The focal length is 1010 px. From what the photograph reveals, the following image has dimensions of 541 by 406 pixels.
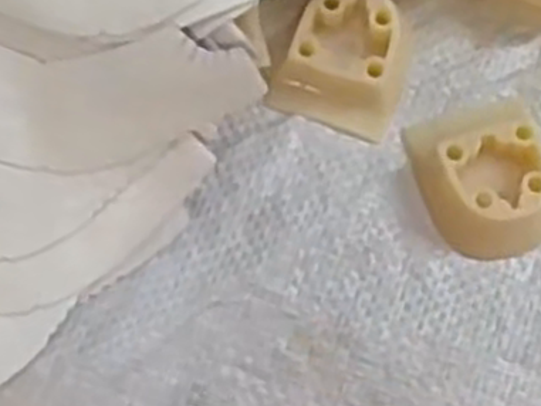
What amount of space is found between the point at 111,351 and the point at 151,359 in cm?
1.2

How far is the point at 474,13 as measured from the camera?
1.060 feet

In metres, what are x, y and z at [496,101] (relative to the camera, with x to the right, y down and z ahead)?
(0.070, -0.031, 0.313)

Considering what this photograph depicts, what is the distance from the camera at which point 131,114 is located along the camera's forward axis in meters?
0.27

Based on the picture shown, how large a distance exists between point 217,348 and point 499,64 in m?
0.12

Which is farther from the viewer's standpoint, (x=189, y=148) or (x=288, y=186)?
(x=288, y=186)

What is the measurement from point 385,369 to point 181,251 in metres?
0.07

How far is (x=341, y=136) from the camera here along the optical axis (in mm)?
310

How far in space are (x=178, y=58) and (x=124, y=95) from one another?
0.064ft

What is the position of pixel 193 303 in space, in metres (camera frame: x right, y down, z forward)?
(-0.022, 0.029, 0.291)

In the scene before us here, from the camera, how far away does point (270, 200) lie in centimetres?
30.2

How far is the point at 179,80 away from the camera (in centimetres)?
25.7

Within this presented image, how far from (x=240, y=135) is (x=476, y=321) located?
0.294 feet

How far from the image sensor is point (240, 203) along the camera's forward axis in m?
0.30

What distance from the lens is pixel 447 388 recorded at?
28.5cm

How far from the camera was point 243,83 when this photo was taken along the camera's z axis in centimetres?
25.3

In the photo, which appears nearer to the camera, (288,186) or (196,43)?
(196,43)

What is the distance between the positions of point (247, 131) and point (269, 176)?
17 millimetres

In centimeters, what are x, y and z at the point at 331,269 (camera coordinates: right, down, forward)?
(1.8, 1.9, 29.6)

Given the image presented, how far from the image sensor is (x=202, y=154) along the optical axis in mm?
272
